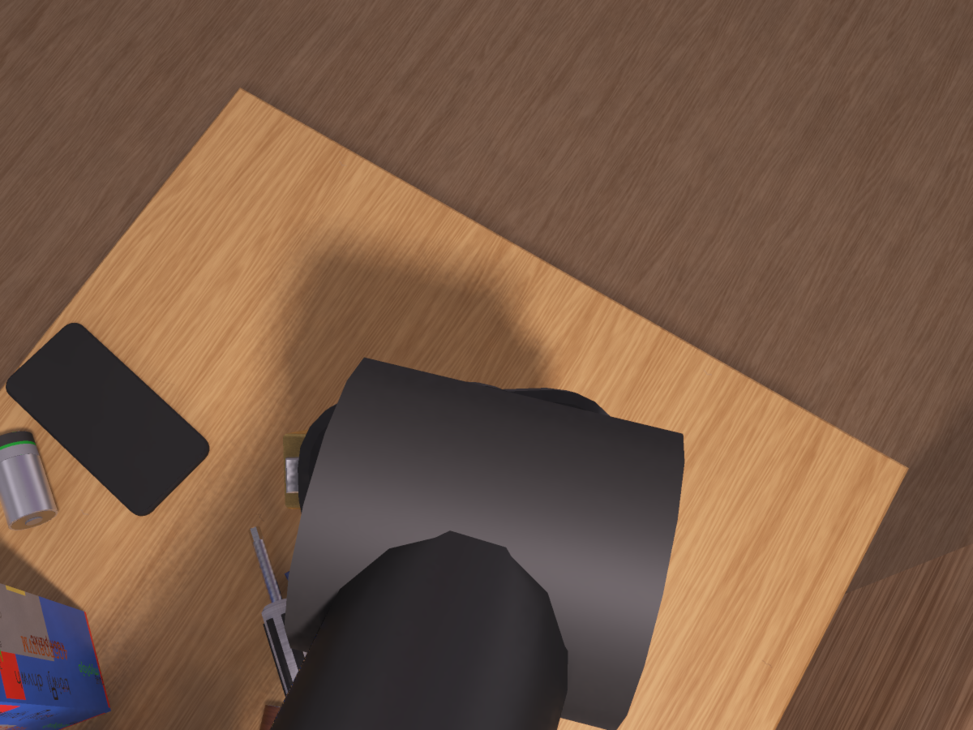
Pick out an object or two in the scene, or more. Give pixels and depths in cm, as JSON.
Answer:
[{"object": "battery", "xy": [23, 483], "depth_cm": 77.4}]

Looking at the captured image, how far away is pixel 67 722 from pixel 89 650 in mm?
47

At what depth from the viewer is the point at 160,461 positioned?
804mm

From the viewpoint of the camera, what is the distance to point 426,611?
19.9 centimetres

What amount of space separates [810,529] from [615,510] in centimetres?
62.9

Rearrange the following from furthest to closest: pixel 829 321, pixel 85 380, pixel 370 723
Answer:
pixel 829 321 > pixel 85 380 > pixel 370 723

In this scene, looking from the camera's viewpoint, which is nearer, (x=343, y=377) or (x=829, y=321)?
(x=343, y=377)

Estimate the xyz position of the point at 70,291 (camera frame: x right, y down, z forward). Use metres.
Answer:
(-0.686, -0.121, 1.869)

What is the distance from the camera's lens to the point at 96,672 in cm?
75.6

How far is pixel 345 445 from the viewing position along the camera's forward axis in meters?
0.218

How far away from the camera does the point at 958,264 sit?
190.5 centimetres

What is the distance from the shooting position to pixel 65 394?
81.8 cm

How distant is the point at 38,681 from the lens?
64.2 cm

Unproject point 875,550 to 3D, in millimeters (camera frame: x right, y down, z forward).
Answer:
(601, 286, 1751)

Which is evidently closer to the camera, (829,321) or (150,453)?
(150,453)

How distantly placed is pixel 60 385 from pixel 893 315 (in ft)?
4.736

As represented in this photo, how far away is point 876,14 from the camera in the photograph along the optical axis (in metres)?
2.060

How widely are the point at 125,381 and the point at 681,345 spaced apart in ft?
1.342
